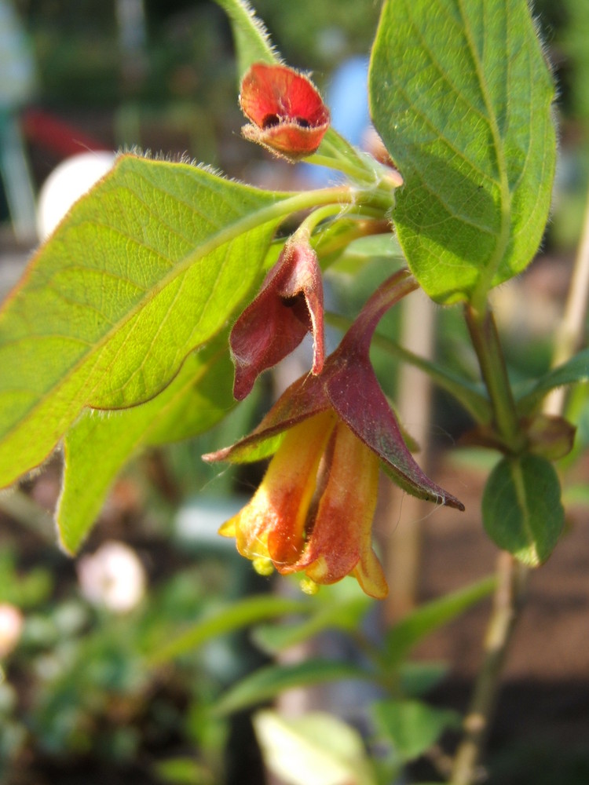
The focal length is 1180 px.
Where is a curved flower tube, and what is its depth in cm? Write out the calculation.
Position in the image: (328, 465)
Edges: (295, 571), (394, 275)
Size in the image = sqrt((394 - 295)**2 + (571 - 275)**2) = 312 px
Real size ~ 2.1 cm
Distance from the camera = focal length * real size / size in the image = 1180 * 2.1 / 312 = 7.9 cm
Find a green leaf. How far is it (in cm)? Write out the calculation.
Position in the image: (138, 434)
Edges: (56, 512), (228, 357)
Size in the image = sqrt((228 - 56)**2 + (512 - 357)**2) = 232 px
Real size ~ 1.8 cm
Distance from the camera = focal length * real size / size in the image = 1180 * 1.8 / 232 = 9.2 cm
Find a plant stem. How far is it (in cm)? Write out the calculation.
Position in the image: (495, 375)
Edges: (472, 306), (516, 452)
Size in the image = sqrt((516 - 472)**2 + (452 - 306)**2) = 152 px
Real size ~ 1.2 cm
Distance from the camera = focal length * real size / size in the image = 1180 * 1.2 / 152 = 9.3 cm
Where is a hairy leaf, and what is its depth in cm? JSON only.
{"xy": [524, 508], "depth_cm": 9.1}
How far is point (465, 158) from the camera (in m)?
0.079
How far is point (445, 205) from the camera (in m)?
0.080
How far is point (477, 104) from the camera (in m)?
0.078
